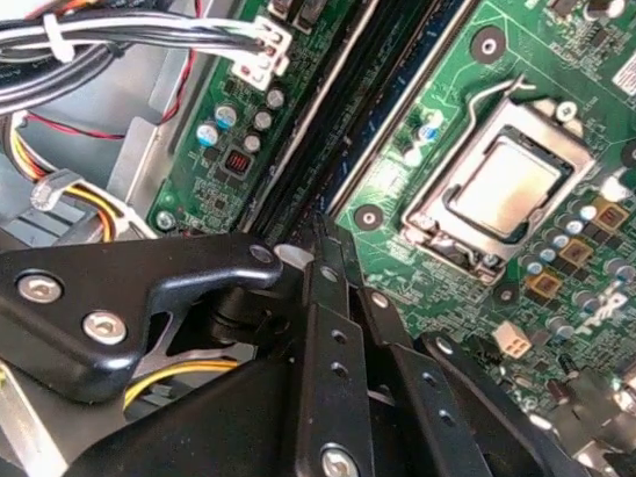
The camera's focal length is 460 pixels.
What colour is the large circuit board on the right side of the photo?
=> The circuit board is green.
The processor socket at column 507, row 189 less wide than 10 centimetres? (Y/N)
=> Y
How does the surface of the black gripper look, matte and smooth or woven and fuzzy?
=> It looks smooth and fairly matte, with metal screws set into it.
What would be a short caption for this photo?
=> Robot gripper inside an open computer
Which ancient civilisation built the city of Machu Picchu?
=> The Inca civilisation built Machu Picchu.
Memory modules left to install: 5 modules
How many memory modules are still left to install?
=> There are 5 modules left to install.
